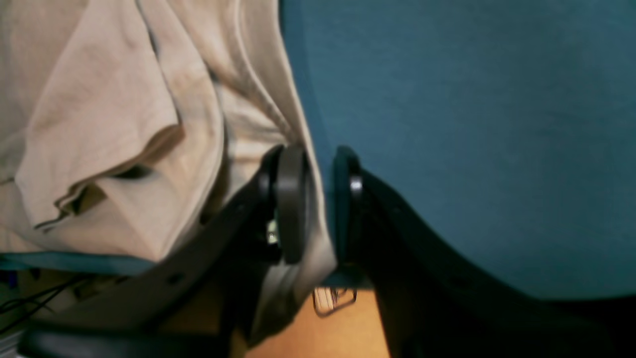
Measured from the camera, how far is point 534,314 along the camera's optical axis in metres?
0.047

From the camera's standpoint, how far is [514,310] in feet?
0.158

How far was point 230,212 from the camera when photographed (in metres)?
0.080

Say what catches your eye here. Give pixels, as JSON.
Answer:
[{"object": "shirt", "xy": [124, 125]}]

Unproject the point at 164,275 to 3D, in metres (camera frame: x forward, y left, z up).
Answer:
(0.058, 0.033, -0.020)

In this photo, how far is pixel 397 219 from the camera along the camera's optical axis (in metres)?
0.075

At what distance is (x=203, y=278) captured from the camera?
58 millimetres

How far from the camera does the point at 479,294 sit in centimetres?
5.2

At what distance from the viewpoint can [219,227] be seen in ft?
0.243

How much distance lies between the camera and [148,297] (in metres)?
0.052
